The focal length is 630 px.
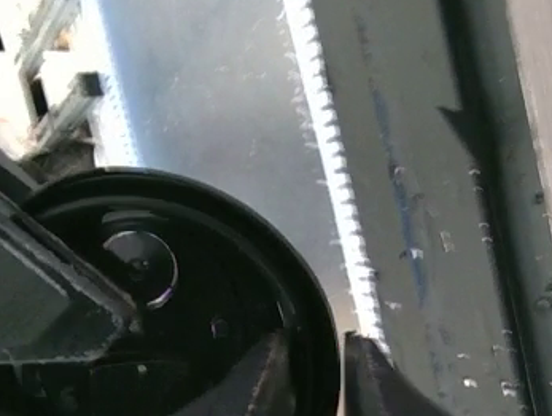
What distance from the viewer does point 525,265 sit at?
0.336 meters

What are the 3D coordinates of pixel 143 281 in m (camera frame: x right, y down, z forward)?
(-0.029, 0.016, 0.139)

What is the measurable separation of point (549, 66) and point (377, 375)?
232 millimetres

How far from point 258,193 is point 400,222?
16.5cm

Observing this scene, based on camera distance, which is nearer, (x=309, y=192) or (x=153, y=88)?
(x=309, y=192)

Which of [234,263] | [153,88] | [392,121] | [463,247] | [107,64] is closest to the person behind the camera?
[234,263]

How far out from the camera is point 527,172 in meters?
0.327

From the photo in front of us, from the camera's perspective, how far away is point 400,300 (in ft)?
1.326

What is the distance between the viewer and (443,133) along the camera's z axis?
1.147ft

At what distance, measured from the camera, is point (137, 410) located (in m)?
0.143

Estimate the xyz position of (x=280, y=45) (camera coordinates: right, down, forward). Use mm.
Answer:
(5, -115, 460)

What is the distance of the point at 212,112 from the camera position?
0.563 m

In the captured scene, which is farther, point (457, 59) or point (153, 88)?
point (153, 88)

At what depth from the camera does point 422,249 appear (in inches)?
14.99

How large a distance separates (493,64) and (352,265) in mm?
171

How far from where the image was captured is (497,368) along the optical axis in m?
0.347

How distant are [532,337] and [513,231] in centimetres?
6.1

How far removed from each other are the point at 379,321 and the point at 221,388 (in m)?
0.335

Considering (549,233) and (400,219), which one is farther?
(400,219)

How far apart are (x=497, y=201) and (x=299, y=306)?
9.40 inches

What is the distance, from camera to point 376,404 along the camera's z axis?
9.7cm

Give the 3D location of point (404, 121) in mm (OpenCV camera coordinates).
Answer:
(77, -51, 372)

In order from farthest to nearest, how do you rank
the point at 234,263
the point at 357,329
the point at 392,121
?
the point at 357,329 > the point at 392,121 > the point at 234,263
